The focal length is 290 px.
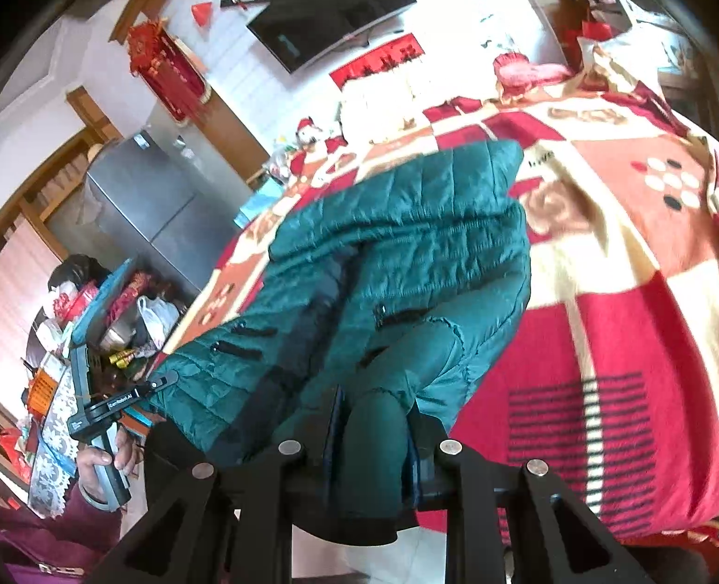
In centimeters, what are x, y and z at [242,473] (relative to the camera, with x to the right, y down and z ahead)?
(-3.4, 5.1, 6.5)

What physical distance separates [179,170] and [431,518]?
225.7cm

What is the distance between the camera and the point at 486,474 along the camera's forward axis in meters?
0.060

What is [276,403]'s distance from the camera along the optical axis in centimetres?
26.2

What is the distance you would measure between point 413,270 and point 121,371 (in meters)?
1.772

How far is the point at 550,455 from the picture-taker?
0.438 feet

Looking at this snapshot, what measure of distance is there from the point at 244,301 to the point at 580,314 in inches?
23.64

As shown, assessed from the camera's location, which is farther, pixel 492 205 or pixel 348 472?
pixel 492 205

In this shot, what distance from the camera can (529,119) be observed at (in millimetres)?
481

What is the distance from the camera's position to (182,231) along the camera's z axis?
5.306 ft

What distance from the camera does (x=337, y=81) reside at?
121.6cm

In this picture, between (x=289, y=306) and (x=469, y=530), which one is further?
(x=289, y=306)

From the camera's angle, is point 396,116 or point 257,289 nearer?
point 257,289

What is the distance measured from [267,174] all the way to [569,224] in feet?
5.121

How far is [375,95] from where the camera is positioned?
3.559ft

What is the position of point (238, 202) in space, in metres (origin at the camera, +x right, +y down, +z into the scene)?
(-0.952, -0.732, 2.065)

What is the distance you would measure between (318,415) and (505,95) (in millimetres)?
1200

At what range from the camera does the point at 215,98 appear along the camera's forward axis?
4.510 ft

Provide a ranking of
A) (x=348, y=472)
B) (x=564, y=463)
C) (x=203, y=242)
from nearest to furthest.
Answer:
(x=348, y=472), (x=564, y=463), (x=203, y=242)

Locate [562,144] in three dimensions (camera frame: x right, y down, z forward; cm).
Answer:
(34.3, -26.6, 35.4)

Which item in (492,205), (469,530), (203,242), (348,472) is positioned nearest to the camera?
(469,530)

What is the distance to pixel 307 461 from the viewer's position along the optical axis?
0.071 m

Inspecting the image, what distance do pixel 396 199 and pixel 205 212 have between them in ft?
6.212
